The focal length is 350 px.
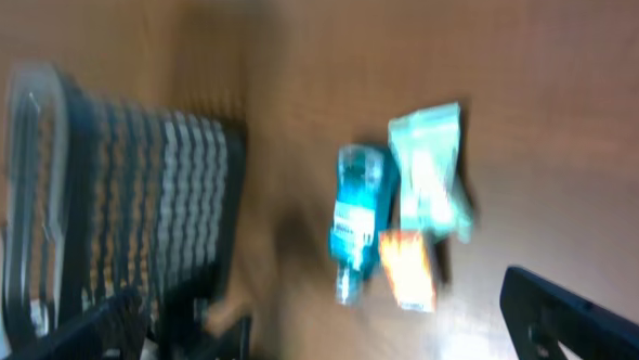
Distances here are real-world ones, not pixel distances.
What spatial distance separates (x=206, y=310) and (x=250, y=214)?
0.177 m

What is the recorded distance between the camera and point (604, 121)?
0.976 ft

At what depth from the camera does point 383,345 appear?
16.71 inches

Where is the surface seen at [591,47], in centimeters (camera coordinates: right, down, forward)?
(23.5, -11.4, 30.4)

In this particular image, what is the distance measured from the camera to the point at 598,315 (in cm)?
6.7

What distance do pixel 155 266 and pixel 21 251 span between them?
24.3 cm

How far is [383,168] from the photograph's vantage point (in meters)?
0.394

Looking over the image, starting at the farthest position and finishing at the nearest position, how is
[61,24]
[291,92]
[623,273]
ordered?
[61,24] > [291,92] > [623,273]

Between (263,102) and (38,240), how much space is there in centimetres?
42.0

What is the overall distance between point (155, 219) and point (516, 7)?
19.13 inches

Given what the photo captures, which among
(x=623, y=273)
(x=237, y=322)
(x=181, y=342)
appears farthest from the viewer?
(x=181, y=342)

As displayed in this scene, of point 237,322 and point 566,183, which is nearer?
point 566,183

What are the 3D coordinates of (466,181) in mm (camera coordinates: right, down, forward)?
(153, 2, 368)

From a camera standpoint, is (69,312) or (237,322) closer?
(237,322)

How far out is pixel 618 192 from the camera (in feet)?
0.955

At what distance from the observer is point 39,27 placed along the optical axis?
700 mm

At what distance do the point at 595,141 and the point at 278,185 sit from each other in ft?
1.269

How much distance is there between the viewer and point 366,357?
440 mm

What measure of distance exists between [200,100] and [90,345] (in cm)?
67.7

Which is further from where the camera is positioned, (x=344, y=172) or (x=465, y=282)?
(x=344, y=172)

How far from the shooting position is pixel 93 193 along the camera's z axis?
1.303 ft

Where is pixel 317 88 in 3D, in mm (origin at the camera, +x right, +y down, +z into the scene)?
(-3, -130, 499)

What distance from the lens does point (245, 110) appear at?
0.602 m
